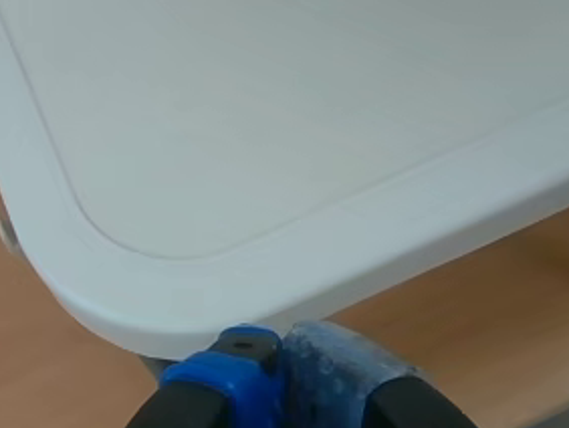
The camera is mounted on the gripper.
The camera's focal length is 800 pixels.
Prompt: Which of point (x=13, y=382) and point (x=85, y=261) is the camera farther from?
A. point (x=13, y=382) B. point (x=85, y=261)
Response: A.

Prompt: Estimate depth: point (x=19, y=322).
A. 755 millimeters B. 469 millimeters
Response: B.

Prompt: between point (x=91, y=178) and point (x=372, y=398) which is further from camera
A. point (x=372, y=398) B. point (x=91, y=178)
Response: B.

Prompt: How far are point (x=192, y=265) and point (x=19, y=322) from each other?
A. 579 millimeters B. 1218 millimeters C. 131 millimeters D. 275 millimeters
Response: D.

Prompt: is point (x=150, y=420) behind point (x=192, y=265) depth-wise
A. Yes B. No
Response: B.

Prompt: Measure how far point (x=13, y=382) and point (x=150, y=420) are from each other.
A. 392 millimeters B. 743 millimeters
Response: A.

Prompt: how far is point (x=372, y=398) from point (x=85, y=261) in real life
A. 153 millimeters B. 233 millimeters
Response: A.

